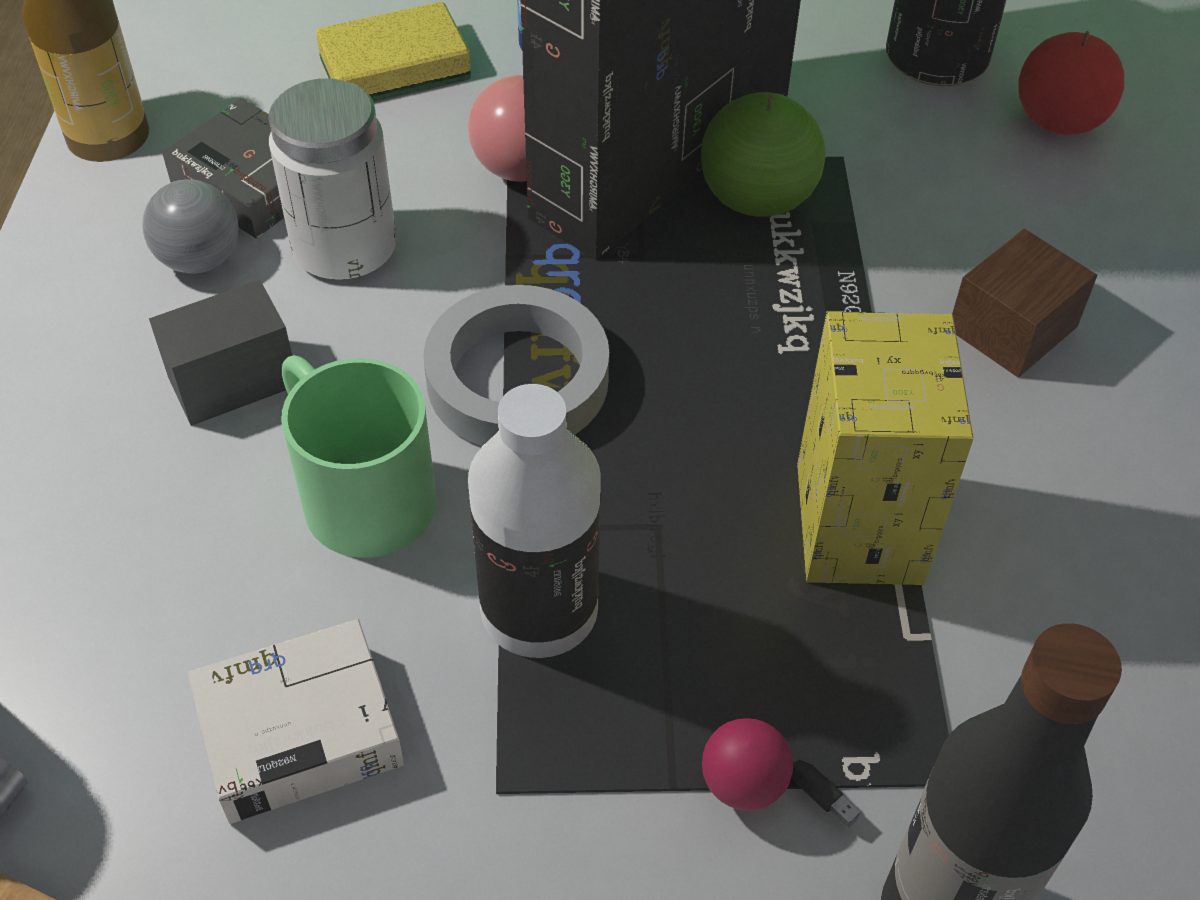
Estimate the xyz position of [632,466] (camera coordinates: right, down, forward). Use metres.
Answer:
(0.018, 0.009, 0.850)

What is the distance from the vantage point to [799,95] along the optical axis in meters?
1.05

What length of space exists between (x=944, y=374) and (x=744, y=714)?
0.20 metres

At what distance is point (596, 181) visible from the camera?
896 mm

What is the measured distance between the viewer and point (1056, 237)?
969 mm

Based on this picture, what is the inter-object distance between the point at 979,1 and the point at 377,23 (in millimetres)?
409

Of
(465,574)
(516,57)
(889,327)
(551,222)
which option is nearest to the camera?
(889,327)

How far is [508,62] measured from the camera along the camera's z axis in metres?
1.07

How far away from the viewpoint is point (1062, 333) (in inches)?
35.69

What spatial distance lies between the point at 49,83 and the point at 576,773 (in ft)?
1.84

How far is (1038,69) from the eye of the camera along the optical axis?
99.5cm

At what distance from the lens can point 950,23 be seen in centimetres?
101.4

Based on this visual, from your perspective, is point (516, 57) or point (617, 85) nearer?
point (617, 85)

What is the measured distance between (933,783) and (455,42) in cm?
64.9

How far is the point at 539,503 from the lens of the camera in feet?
2.23

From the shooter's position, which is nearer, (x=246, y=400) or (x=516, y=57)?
(x=246, y=400)

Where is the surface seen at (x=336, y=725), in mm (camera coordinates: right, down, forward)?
(-125, 131, 721)

